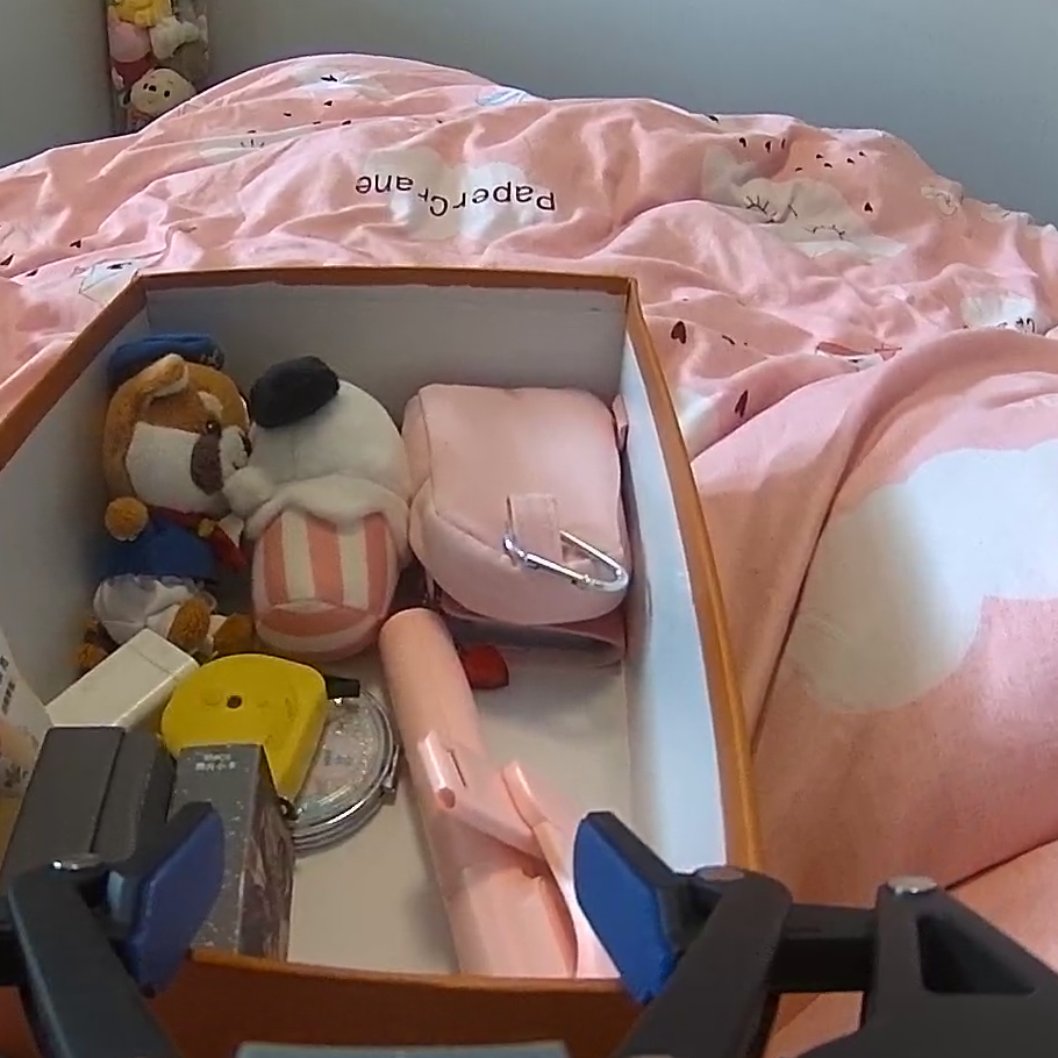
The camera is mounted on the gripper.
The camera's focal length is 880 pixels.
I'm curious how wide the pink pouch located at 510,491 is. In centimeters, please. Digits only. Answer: 7.9
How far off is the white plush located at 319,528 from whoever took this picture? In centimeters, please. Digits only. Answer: 31.2
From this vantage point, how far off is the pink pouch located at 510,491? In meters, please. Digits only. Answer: 0.313
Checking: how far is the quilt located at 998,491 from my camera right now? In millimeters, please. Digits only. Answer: 241
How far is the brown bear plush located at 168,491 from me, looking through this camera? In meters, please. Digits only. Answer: 0.315
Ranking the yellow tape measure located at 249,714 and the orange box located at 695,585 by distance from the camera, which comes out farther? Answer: yellow tape measure
